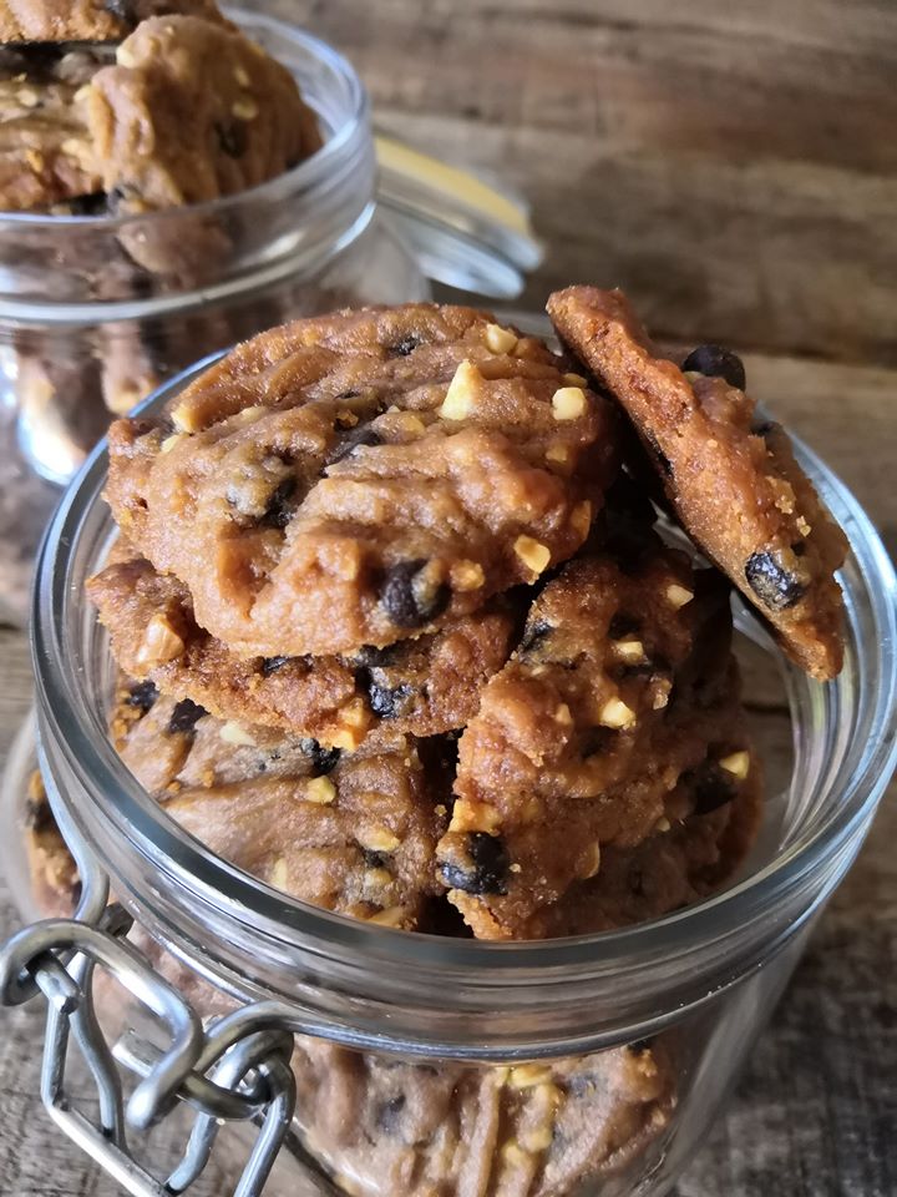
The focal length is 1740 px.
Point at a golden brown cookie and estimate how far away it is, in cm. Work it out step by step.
Pixel: (364, 476)
Edge pixels: (117, 521), (611, 428)
Apparent size = √((611 - 117)² + (521 - 428)²) = 503 px
Actual size ≈ 5.8 cm
Depth = focal length · actual size / apparent size = 1740 · 5.8 / 503 = 20.1 cm
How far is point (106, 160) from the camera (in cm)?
27.0
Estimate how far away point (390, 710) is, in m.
0.198
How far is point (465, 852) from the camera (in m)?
0.194
